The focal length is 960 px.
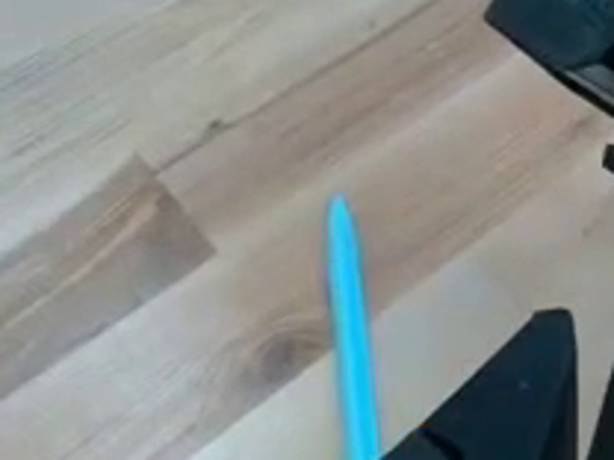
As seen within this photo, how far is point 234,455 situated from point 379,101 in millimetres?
119

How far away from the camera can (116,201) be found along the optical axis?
0.994 feet

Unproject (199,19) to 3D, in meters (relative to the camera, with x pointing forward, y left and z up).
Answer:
(0.327, 0.033, 0.069)

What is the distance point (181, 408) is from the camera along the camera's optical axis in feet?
0.915

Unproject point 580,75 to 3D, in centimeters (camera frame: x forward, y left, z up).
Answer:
(19.6, -5.8, 3.3)

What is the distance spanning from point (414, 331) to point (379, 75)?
8.8 cm

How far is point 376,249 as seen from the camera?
0.970 feet

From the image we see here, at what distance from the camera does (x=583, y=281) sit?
0.290 metres

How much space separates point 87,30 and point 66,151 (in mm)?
43

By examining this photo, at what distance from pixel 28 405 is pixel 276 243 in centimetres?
7.8

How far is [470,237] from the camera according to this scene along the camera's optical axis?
29.6cm

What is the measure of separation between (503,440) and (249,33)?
0.268 m

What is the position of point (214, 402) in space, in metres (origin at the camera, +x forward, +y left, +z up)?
(0.279, 0.024, -0.047)

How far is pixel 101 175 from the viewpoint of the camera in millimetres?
306

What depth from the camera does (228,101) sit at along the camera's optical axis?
31.6cm

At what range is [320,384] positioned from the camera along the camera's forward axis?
280mm

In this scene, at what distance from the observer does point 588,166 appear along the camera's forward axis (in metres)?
0.306

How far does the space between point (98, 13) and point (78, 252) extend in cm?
8.2
